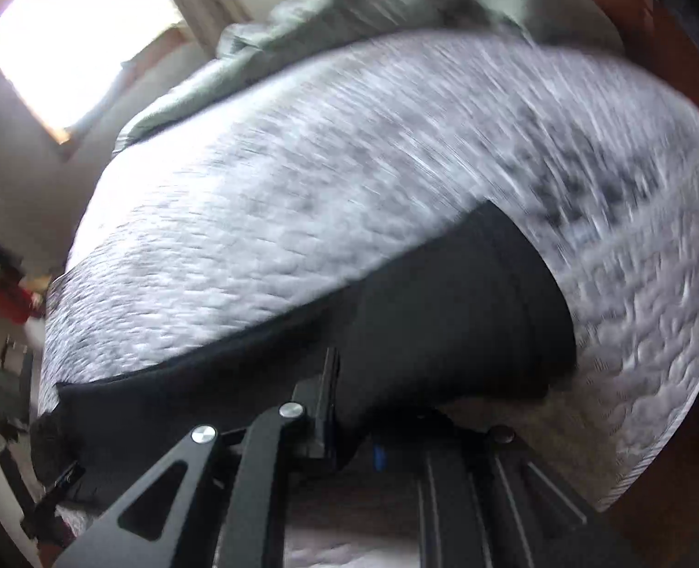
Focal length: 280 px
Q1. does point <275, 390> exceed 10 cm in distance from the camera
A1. Yes.

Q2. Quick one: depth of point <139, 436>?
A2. Maybe 20.7 cm.

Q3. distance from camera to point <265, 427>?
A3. Its depth is about 7.0 cm.

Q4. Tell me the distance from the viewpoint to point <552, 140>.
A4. Maybe 18.9 cm.

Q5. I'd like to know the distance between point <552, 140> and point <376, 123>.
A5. That's roughly 19.1 cm.

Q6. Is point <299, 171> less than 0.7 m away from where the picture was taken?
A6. Yes.

